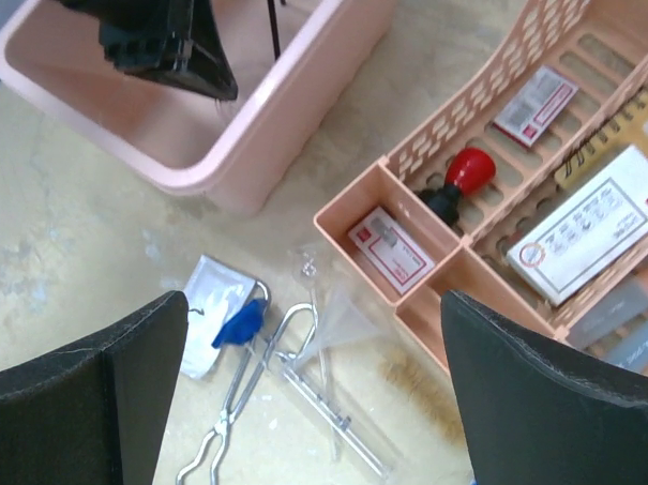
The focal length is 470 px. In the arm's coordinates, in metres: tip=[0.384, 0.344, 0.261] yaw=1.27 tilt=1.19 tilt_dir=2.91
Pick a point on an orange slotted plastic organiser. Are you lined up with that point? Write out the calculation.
Orange slotted plastic organiser: pixel (498, 77)
Where the gripper would land if lowered vertically: (364, 354)
Error right in the picture ≈ 0.116 m
Error up in the picture ≈ 0.209 m
Picture right, in the arm's axes = (cos(yaw), sin(yaw)) = (cos(1.27), sin(1.27)) = (0.296, 0.955)
Picture up, in the arm's axes = (-sin(yaw), cos(yaw)) = (-0.955, 0.296)
Move = error right * picture right + error up * picture up = 0.116 * (0.296, 0.955) + 0.209 * (-0.955, 0.296) = (-0.165, 0.173) m
Goal = tip + move = (0.384, 0.344) + (-0.165, 0.173) = (0.219, 0.517) m
Length of the move = sqrt((-0.165)^2 + 0.173^2) = 0.239 m
Lined up (within 0.02 m)? 0.239 >= 0.02, so no
